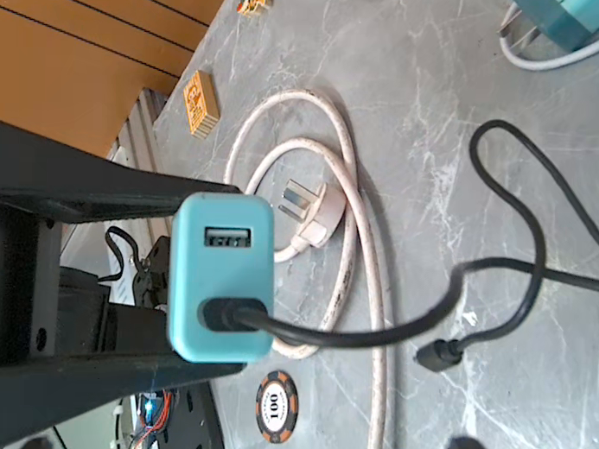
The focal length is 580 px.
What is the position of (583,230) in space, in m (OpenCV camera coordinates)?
(0.120, 0.001, 0.263)

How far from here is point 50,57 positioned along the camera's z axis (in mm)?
611

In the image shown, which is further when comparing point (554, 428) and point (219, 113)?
point (219, 113)

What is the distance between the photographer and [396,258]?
0.338 meters

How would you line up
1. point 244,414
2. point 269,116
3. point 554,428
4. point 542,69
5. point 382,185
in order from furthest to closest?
point 269,116 > point 244,414 > point 382,185 > point 542,69 > point 554,428

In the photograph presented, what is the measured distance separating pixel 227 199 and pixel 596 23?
201mm

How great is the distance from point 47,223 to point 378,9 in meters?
0.266

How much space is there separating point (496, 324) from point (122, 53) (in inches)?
20.22

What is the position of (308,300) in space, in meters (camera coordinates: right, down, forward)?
(0.003, 0.043, 0.388)

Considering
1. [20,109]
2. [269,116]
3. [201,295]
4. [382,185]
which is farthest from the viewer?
[20,109]

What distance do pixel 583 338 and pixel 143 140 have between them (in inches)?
19.84

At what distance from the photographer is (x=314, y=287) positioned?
0.387m

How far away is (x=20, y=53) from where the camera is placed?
59.5cm

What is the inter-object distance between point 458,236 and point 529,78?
0.082m

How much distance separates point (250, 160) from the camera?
0.469 metres

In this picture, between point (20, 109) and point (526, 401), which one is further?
point (20, 109)

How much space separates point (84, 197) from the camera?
0.546 ft

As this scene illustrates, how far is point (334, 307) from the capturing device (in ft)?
1.169

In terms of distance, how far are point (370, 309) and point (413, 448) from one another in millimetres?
70

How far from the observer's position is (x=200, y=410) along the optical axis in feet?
1.464

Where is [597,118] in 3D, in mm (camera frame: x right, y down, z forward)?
(130, -45, 265)

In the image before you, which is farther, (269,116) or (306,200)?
(269,116)

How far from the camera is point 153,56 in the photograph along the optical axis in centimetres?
65.7
